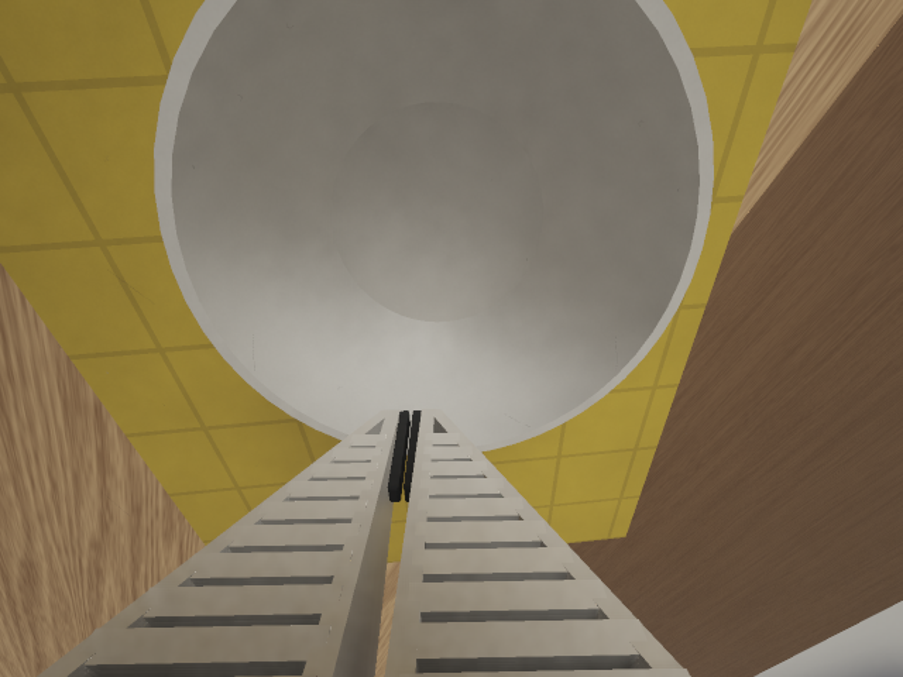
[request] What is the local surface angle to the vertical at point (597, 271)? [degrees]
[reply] 26°
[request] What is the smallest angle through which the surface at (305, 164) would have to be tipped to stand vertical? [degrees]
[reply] 36°
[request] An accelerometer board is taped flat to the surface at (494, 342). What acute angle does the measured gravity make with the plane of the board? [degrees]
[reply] 36°
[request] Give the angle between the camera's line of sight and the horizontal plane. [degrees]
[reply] 60°
